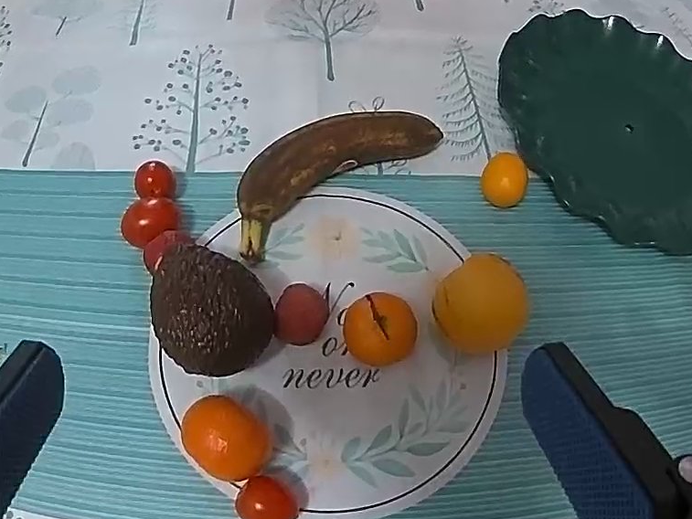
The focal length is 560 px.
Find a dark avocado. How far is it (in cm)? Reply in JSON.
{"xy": [209, 312], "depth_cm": 25.9}
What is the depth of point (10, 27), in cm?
47.5
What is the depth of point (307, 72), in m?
0.42
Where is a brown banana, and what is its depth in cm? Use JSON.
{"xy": [335, 157], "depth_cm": 34.8}
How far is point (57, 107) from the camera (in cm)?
41.3
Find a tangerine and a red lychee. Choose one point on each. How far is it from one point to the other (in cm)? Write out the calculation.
Tangerine: pixel (378, 328), depth ~ 27.2 cm
Red lychee: pixel (301, 312), depth ~ 28.9 cm
Offset across the image ~ 3.9 cm
Depth offset = 28.9 - 27.2 = 1.7 cm
Straight-line distance = sqrt(offset across the image**2 + depth offset**2) = sqrt(3.9**2 + 1.7**2) = 4.3 cm
